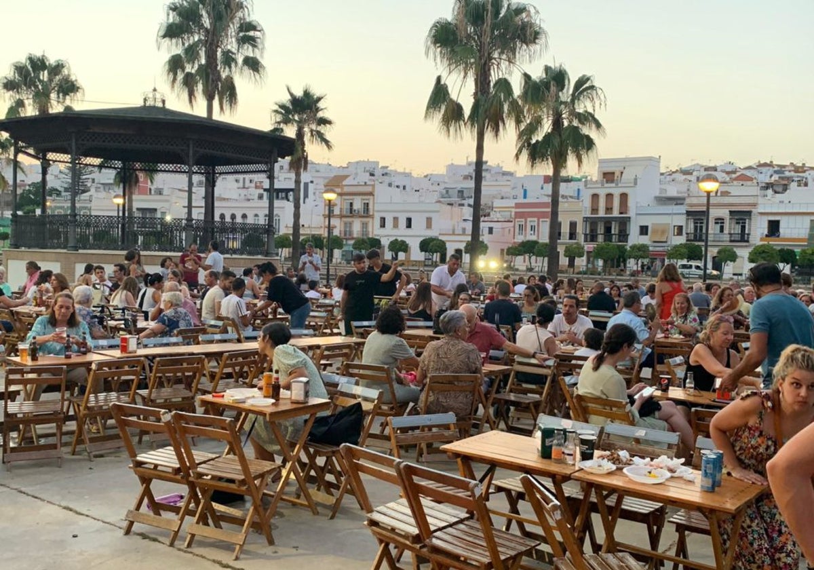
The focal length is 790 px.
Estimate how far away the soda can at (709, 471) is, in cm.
376.2
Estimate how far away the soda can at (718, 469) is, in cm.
377.1
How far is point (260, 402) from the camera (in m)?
5.496
